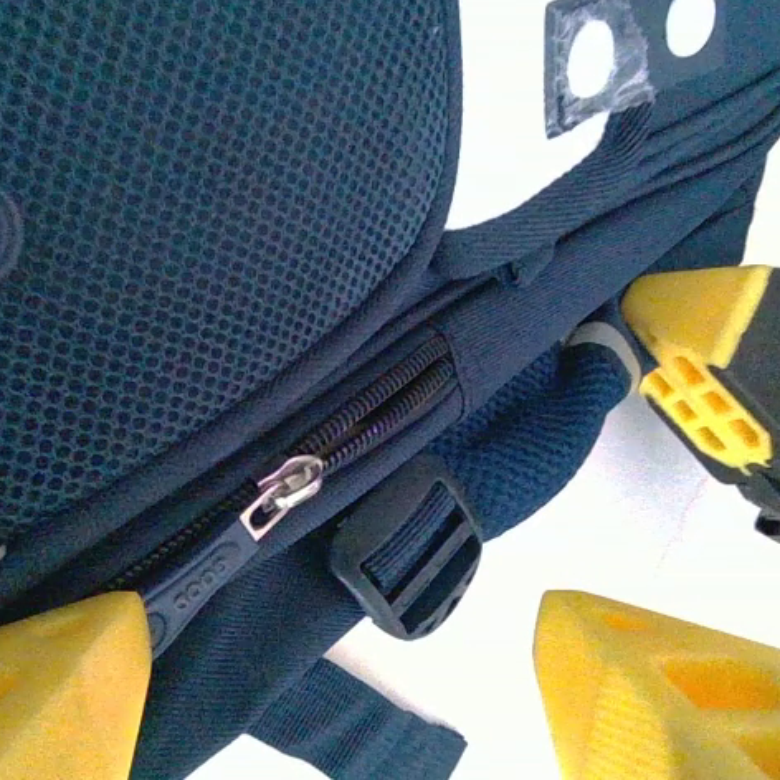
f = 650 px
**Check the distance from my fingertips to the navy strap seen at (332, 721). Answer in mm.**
93 millimeters.

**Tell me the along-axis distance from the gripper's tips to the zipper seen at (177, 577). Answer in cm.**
0.5 centimeters.

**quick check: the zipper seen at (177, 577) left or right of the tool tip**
Left.

